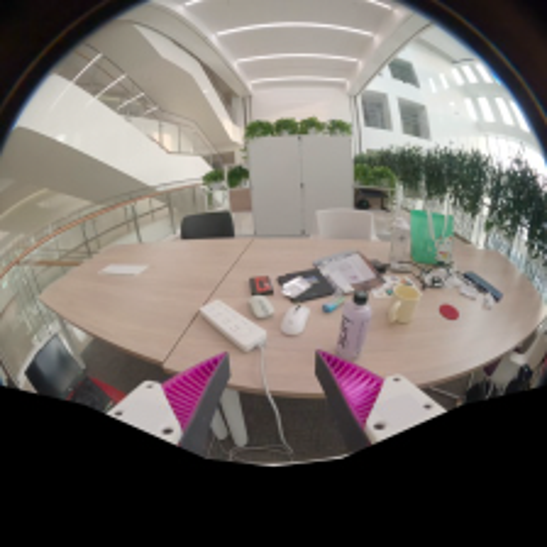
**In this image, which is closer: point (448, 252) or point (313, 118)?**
Point (448, 252).

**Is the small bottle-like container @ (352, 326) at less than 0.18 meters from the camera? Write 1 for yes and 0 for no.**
0

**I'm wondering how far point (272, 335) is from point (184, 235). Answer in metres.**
1.441 meters.

